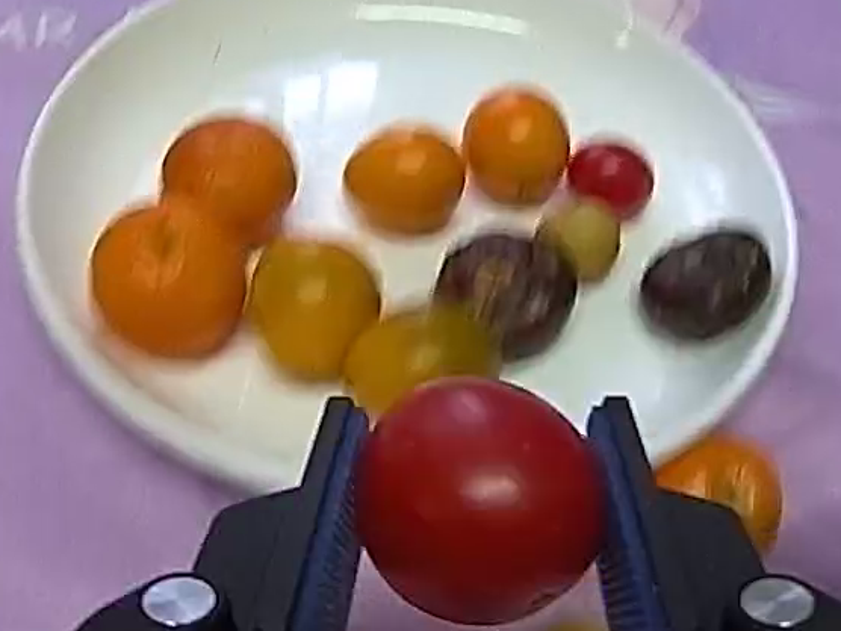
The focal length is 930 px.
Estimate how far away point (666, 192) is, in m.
0.341
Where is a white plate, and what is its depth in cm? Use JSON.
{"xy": [339, 46], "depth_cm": 37.4}
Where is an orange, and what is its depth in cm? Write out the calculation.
Location: (171, 264)
Endpoints: (168, 200), (168, 357)
Size in the image = 357 − 200 = 157 px
True size ≈ 4.4 cm
Depth = focal length × true size / size in the image = 930 × 4.4 / 157 = 26.1 cm
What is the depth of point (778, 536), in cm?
25.7
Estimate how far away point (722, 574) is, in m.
0.087
